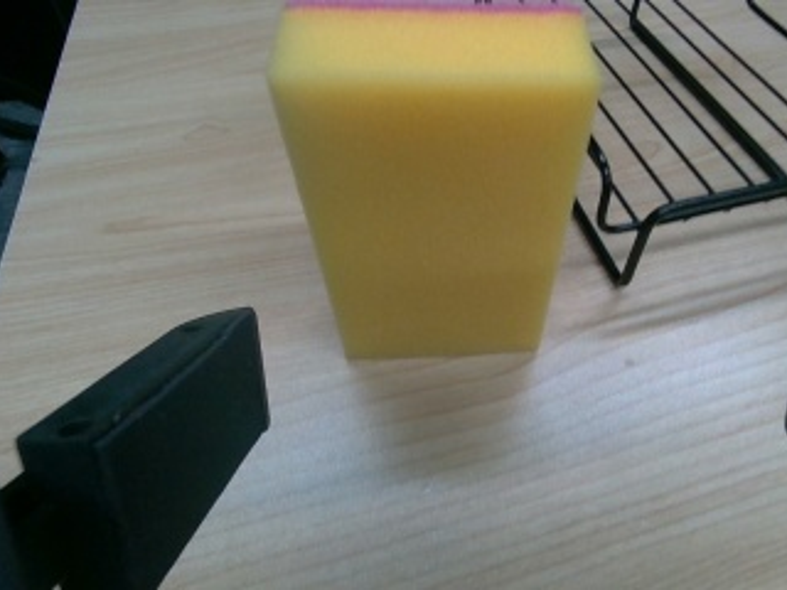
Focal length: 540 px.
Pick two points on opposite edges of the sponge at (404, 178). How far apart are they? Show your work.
True size ≈ 6.7 cm
Opposite edges: (296, 178), (576, 178)
Apparent size = 576 - 296 = 280 px
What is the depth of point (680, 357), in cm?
19.8
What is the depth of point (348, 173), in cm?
12.4
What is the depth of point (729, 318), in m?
0.21
